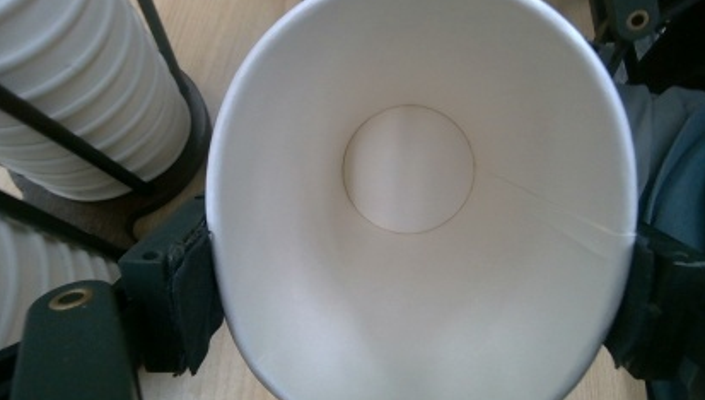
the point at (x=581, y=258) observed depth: 7.3 centimetres
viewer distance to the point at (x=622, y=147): 6.4 centimetres
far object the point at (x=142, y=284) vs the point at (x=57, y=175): the point at (x=57, y=175)
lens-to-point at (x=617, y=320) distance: 6.9 centimetres
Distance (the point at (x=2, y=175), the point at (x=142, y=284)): 21.2 centimetres
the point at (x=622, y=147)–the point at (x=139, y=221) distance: 21.5 centimetres
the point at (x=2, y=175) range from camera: 20.1 centimetres
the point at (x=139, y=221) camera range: 20.2 centimetres
